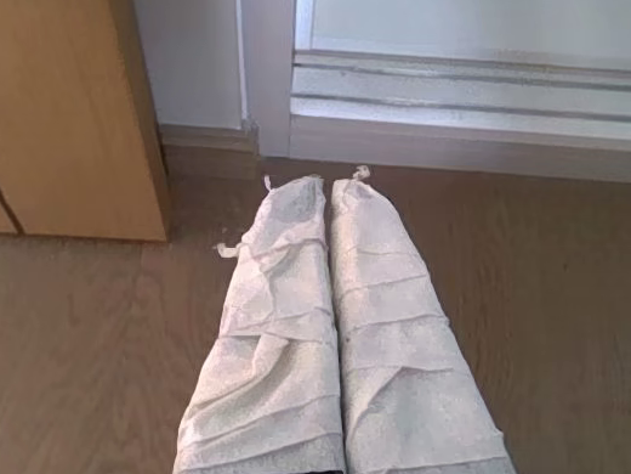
Point (x=555, y=357) is how far from the camera, in cm?

81.6 centimetres

what depth is point (x=384, y=141) at
Give it in cm.

88.7 centimetres

Estimate the distance between the camera and point (x=194, y=326). Give it in cm.

80.6 centimetres

Which has the larger distance to the camera, point (x=12, y=457) or point (x=300, y=45)?

point (x=300, y=45)

In this image, is point (x=595, y=230) over 50 centimetres away from the camera? Write 1 for yes and 0 for no.

1

What's the z-distance of point (x=194, y=252) from the camera, in cm?

84.8 centimetres

Give an estimate of the distance between point (x=194, y=326) and point (x=555, y=357). Give it in cm.

36.5 centimetres

